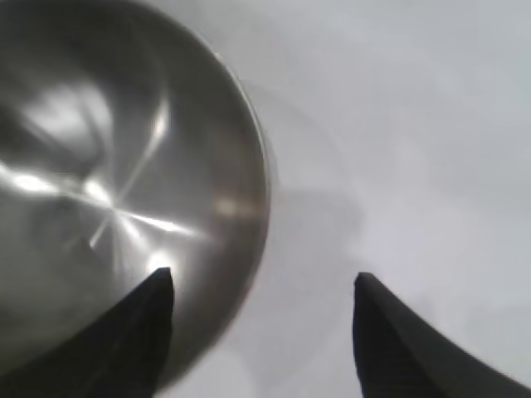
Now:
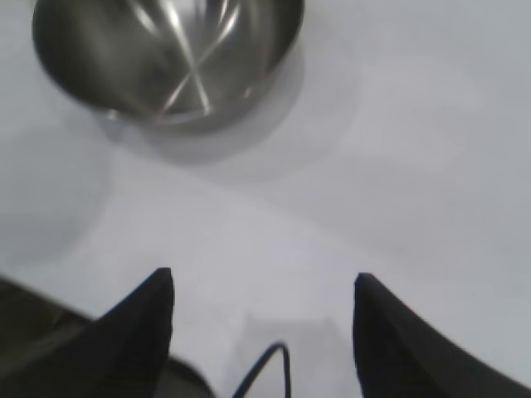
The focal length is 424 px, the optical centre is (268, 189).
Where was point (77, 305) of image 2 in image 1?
out of view
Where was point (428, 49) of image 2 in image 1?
[428, 209]
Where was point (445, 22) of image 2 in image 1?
[455, 165]
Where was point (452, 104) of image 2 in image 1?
[456, 303]
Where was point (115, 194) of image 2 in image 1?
out of view
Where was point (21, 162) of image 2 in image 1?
out of view
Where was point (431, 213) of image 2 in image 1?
out of view
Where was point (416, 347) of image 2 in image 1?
on the gripper
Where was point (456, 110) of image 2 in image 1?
[461, 312]
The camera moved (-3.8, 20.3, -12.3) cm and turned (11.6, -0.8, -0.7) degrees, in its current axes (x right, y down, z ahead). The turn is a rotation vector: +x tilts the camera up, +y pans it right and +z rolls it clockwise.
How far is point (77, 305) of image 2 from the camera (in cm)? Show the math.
Match in image 1: out of view, so can't triangulate
Depth by eye ≈ 34.1 cm
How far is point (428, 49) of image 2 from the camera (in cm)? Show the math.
Match in image 1: (428, 209)
Lens distortion: small
Corrected for the turn = (428, 209) rotated by (-11.6, 0.8, 0.7) degrees = (439, 300)
Shift in y = 300 - 49 = 251 px
Pixels from centre = 300 - 189 = 111 px
Depth = (focal length * move down - pixels from centre * move ahead) / shift = (424 * 20.3 - 111 * (-12.3)) / 251 = (8607.2 - (-1365.3)) / 251 = 9972.5 / 251 = 39.7 cm
